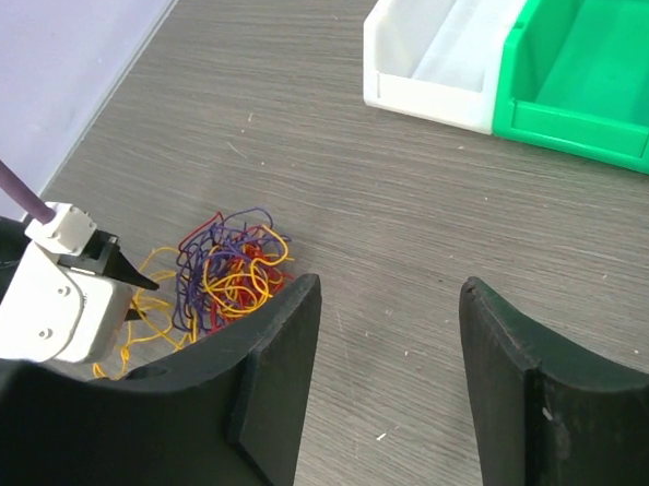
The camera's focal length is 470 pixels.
Q1. To push the white bin seen at x=441, y=16 off the nearer of the photo's left and right edges, which side of it do I poke, right or left?
A1. left

Q2. Which side of the image is free of the white bin seen at x=441, y=16, left or right?
A2. left

